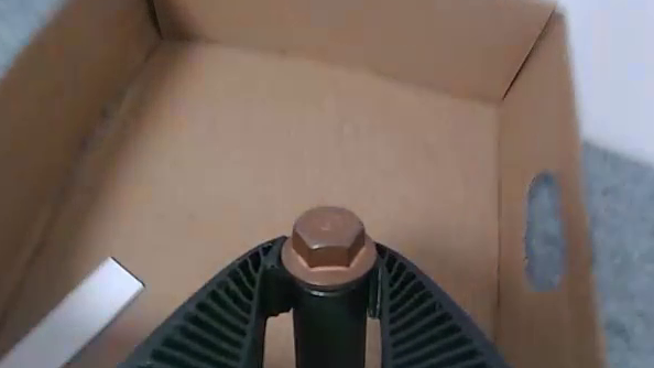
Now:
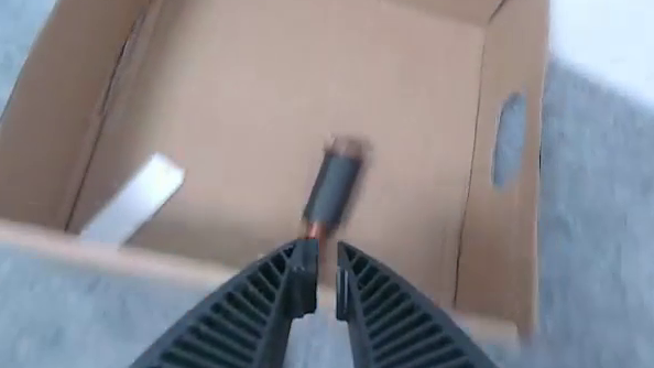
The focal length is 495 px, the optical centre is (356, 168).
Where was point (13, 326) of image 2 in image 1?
out of view
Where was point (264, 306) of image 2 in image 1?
on the gripper
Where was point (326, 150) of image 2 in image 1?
hidden
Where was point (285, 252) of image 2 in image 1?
on the gripper
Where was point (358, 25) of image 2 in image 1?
[357, 107]
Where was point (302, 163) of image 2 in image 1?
hidden
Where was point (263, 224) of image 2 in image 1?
hidden
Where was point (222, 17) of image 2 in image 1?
[207, 102]
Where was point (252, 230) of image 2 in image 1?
hidden
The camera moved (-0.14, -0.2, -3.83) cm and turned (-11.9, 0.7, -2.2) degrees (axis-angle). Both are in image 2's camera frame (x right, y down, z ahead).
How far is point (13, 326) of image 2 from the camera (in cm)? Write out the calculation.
Match in image 1: out of view, so can't triangulate
Depth: about 20.5 cm
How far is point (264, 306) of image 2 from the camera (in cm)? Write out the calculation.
Match in image 1: it moves with the camera, so can't triangulate
Depth: about 10.5 cm
